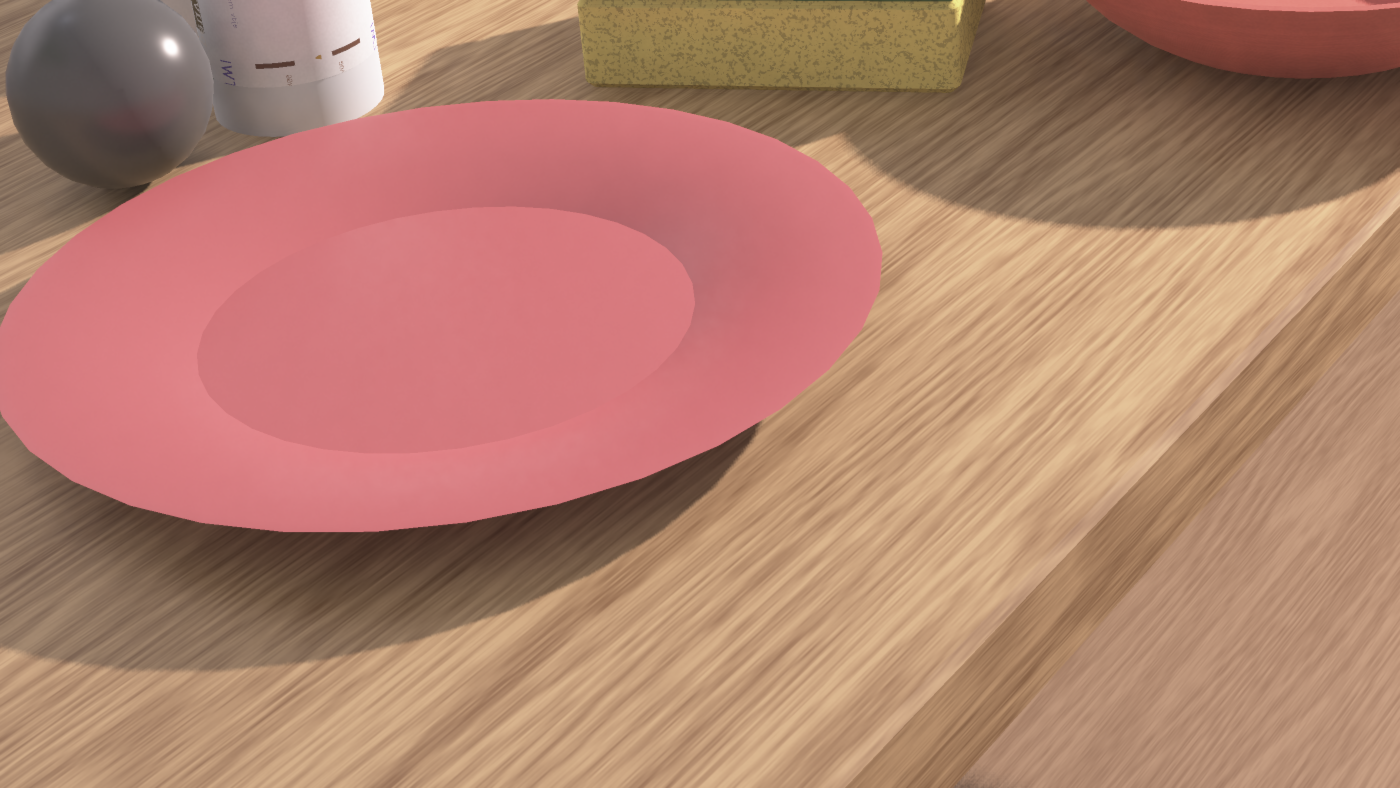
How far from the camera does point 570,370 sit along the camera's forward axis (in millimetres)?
479

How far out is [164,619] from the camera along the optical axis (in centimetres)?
41.8

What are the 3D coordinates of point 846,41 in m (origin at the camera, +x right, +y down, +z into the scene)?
(0.040, -0.097, 0.598)

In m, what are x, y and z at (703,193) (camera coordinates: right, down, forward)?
(0.001, -0.049, 0.536)

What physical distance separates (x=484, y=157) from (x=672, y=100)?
2.80 inches

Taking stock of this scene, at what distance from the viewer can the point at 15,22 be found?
0.709 meters

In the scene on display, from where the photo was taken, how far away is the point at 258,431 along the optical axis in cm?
46.7

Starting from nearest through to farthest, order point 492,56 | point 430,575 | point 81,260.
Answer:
1. point 430,575
2. point 81,260
3. point 492,56

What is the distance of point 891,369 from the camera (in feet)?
1.563

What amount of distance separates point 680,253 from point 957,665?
16.4cm

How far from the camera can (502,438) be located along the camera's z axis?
1.499 feet

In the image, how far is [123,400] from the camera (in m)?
0.470

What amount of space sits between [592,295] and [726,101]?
121mm

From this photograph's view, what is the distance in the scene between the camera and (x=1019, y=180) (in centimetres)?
55.1

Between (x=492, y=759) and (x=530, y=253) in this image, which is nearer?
(x=492, y=759)

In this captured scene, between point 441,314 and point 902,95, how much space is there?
0.164m

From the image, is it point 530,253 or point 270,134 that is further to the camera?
point 270,134
